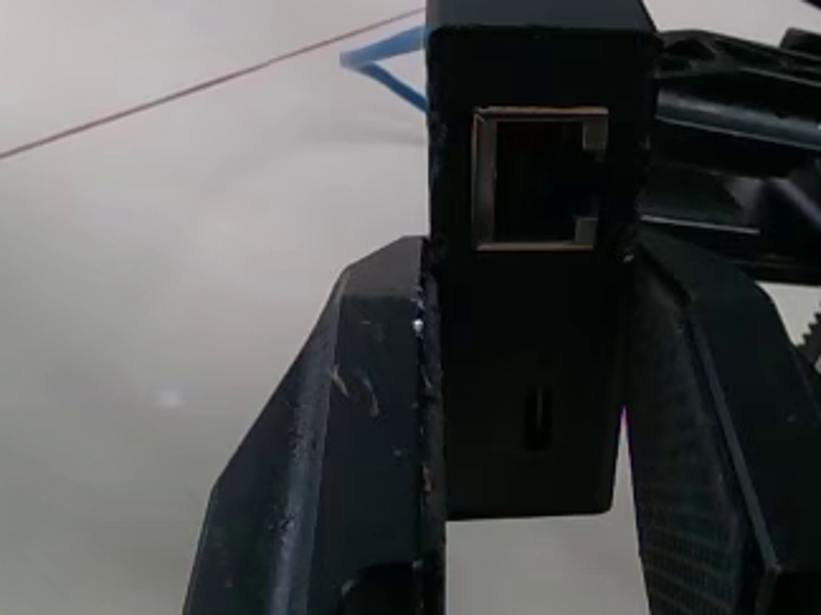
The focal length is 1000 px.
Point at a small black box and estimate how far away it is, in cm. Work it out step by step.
Location: (540, 49)
Opposite edges: (432, 202), (634, 202)
Apparent size = 634 − 432 = 202 px
True size ≈ 1.8 cm
Depth = focal length × true size ÷ apparent size = 1000 × 1.8 ÷ 202 = 8.9 cm
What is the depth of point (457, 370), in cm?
9.4
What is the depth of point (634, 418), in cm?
8.8
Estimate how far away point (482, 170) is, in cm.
8.8
